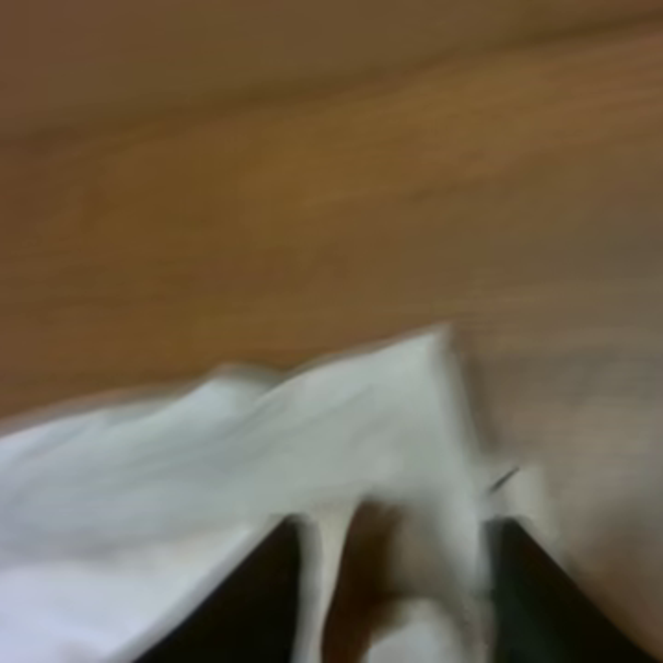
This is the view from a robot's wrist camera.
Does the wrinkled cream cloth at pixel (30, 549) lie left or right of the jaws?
Looks like left.
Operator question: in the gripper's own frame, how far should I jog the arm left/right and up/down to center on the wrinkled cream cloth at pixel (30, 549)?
Shift 173 millimeters left and 139 millimeters down.
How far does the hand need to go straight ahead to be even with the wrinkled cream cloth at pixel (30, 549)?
137 millimeters ahead.
